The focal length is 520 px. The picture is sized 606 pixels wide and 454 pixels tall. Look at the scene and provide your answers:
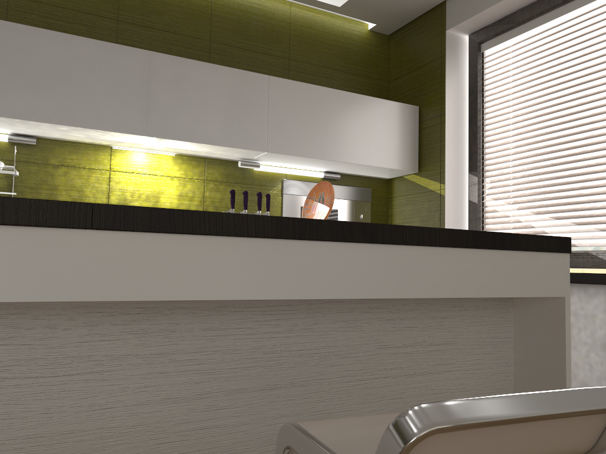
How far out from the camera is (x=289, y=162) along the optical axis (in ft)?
10.3

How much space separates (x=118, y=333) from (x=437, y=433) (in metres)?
0.88

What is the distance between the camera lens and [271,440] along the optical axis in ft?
4.66

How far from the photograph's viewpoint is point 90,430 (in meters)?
1.21

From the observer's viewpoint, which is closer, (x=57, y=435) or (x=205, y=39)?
(x=57, y=435)

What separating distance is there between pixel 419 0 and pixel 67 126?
2192mm

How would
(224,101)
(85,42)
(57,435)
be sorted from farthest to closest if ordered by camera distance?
(224,101) → (85,42) → (57,435)

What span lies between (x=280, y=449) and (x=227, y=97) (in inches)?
84.6

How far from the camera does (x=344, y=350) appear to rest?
5.06 ft

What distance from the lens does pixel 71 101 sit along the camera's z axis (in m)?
2.42

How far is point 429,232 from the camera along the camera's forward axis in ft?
4.74

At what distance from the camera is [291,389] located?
1456mm

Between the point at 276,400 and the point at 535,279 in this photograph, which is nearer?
the point at 276,400

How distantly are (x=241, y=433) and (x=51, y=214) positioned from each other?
752 mm

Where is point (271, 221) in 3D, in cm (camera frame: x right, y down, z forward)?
(-7, -1, 122)

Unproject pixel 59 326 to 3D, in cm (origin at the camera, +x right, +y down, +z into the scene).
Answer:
(-55, 23, 119)

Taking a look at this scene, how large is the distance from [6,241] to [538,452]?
3.17ft

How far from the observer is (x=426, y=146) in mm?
3320

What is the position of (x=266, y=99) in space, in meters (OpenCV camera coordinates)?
(-0.20, -0.70, 2.88)

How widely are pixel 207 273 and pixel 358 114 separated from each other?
223 centimetres

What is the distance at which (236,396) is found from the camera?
138 cm

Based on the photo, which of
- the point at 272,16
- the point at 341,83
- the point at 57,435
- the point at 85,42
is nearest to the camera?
the point at 57,435

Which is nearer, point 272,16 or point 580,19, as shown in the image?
point 272,16
